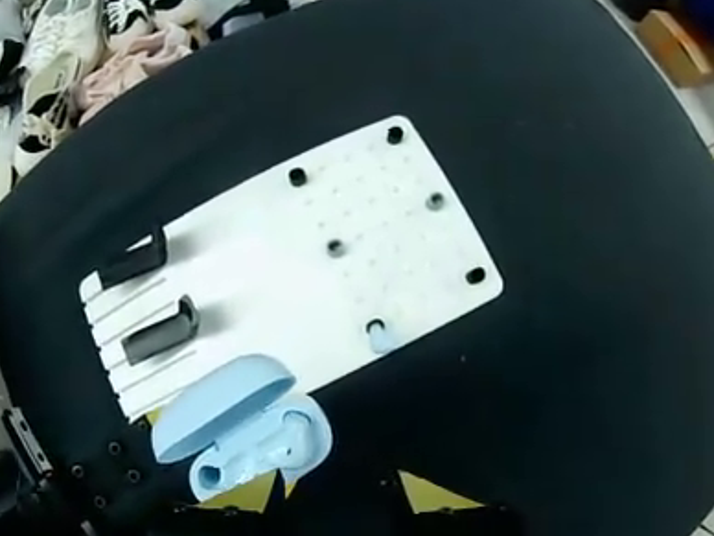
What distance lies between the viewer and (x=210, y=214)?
27.5 centimetres

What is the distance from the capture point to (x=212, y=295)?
263 millimetres

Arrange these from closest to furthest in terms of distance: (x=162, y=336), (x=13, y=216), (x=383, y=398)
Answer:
(x=162, y=336) < (x=383, y=398) < (x=13, y=216)

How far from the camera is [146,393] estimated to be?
24.8cm

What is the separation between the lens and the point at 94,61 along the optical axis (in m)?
0.574

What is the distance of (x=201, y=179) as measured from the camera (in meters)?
0.289

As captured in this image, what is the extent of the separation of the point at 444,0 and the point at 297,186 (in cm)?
27.4

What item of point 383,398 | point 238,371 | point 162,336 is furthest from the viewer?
point 383,398

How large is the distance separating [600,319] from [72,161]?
0.499 meters

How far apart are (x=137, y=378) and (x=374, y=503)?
20.3 centimetres

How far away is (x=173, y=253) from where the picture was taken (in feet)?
0.883

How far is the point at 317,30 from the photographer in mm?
323

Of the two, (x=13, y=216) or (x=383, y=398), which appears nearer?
(x=383, y=398)

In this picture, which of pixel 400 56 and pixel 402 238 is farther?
pixel 400 56

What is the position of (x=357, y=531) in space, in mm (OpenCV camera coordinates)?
(3, 194, 240)

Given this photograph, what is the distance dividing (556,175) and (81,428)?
18.04 inches

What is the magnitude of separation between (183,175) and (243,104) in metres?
0.080

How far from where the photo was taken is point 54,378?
254 mm

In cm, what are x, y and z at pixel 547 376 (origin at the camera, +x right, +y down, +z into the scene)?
(14.9, 7.9, 26.7)

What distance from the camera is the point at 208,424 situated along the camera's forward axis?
0.095m

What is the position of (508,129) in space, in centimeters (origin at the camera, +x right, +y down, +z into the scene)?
(13.0, -12.3, 30.5)

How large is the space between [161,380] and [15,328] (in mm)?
184

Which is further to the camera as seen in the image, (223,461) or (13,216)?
(13,216)
